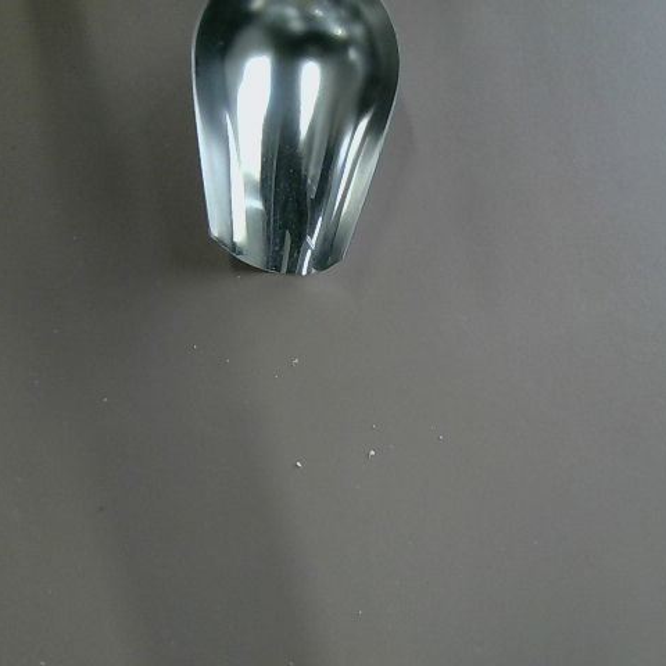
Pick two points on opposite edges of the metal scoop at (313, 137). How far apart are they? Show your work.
True size: about 8.6 cm
Edge pixels: (199, 137), (383, 137)
Apparent size = 383 - 199 = 184 px
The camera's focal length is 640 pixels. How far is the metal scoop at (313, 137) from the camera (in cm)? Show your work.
Depth = focal length * true size / apparent size = 640 * 8.6 / 184 = 29.9 cm
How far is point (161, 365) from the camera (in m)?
0.335
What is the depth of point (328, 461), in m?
0.341
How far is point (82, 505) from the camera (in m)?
0.335
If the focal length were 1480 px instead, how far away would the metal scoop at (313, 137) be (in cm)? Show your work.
Depth = focal length * true size / apparent size = 1480 * 8.6 / 184 = 69.2 cm
